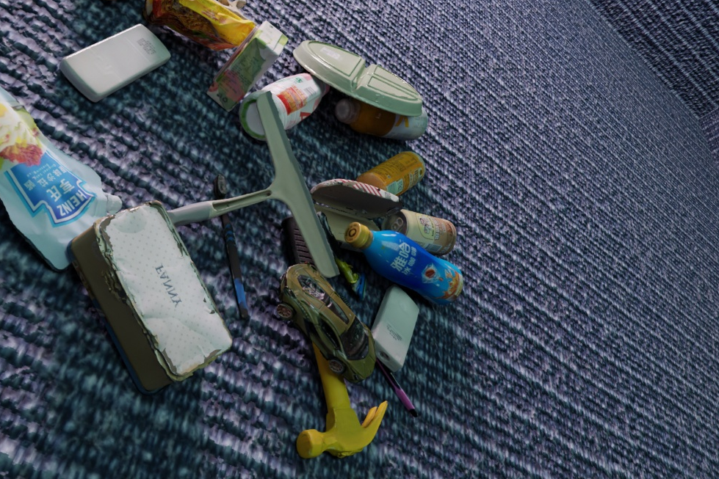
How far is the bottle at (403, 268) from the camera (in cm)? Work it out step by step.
Opposite edges: (346, 229), (460, 294)
Actual size: about 18.2 cm
Size in the image = sqrt((460 - 346)^2 + (294 - 229)^2) = 131 px
Focal length: about 670 px
Depth = focal length * actual size / size in the image = 670 * 18.2 / 131 = 93.1 cm
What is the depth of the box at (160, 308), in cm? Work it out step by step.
Opposite edges: (108, 215), (192, 374)
Actual size: about 17.3 cm
Size in the image = sqrt((192 - 108)^2 + (374 - 215)^2) = 180 px
Depth = focal length * actual size / size in the image = 670 * 17.3 / 180 = 64.4 cm
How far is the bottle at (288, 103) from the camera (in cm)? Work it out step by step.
Opposite edges: (241, 126), (328, 86)
Actual size: about 13.9 cm
Size in the image = sqrt((328 - 241)^2 + (126 - 86)^2) = 96 px
Depth = focal length * actual size / size in the image = 670 * 13.9 / 96 = 97.0 cm
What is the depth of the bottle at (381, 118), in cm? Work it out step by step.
Opposite edges: (335, 113), (427, 126)
Actual size: about 15.4 cm
Size in the image = sqrt((427 - 335)^2 + (126 - 113)^2) = 93 px
Depth = focal length * actual size / size in the image = 670 * 15.4 / 93 = 110.9 cm
